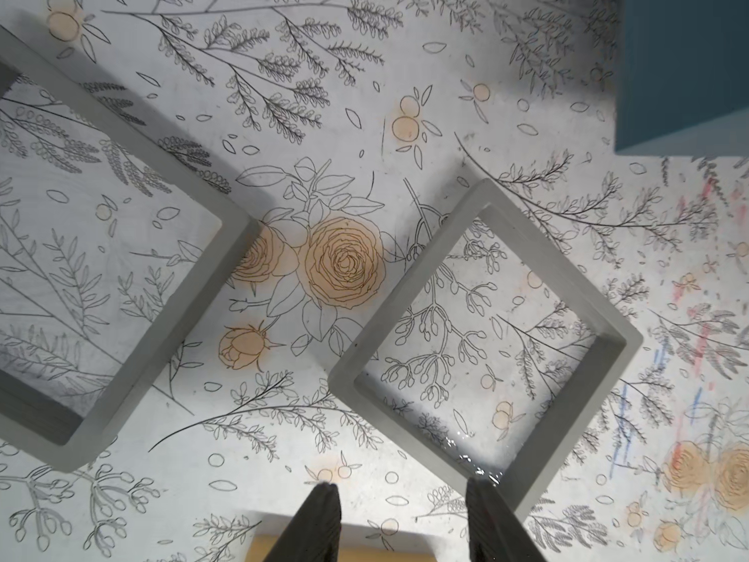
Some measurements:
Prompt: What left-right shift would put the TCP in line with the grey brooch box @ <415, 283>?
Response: 0.8 centimeters right.

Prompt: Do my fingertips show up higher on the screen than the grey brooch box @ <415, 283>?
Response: No.

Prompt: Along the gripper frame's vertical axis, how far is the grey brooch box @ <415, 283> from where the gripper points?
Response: 2.9 centimeters up.

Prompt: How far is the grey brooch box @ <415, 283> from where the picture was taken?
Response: ~14.6 centimeters.

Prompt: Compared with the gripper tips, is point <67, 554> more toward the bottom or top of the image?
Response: Bottom.

